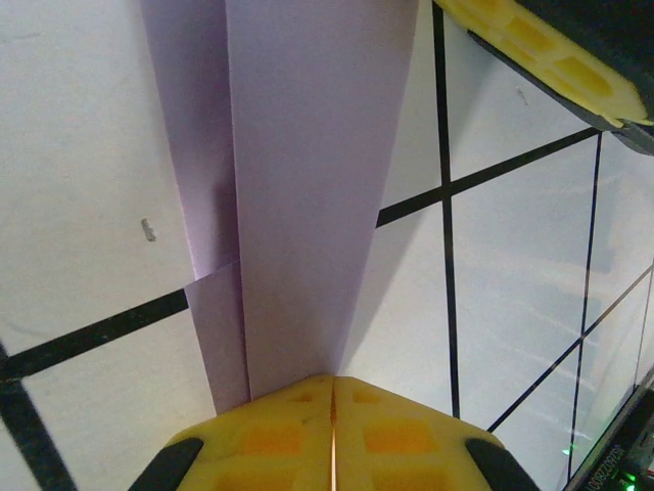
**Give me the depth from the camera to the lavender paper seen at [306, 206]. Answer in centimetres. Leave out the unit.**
7.8

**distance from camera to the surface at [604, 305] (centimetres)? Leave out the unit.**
21.0

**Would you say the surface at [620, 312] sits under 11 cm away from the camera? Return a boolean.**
False

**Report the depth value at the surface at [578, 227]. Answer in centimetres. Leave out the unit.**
16.8

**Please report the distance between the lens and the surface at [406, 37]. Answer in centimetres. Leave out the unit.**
8.6

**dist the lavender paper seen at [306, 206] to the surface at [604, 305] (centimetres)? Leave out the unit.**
20.4

